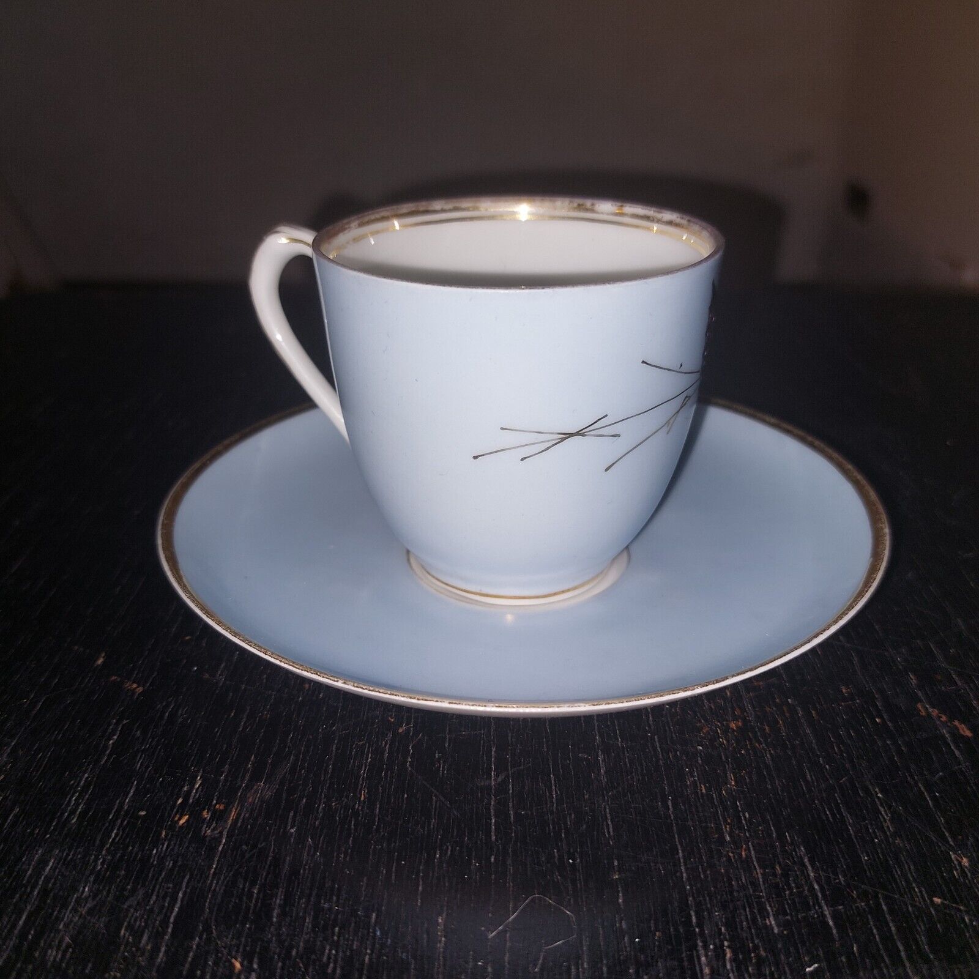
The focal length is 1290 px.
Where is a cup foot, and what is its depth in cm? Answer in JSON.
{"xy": [525, 600], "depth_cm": 24.7}
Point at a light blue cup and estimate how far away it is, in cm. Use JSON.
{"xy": [508, 378], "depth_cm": 21.6}
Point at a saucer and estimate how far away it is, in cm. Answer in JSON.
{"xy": [593, 653], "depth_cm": 22.8}
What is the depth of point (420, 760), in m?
0.220
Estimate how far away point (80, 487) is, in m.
0.312
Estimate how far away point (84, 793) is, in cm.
21.7
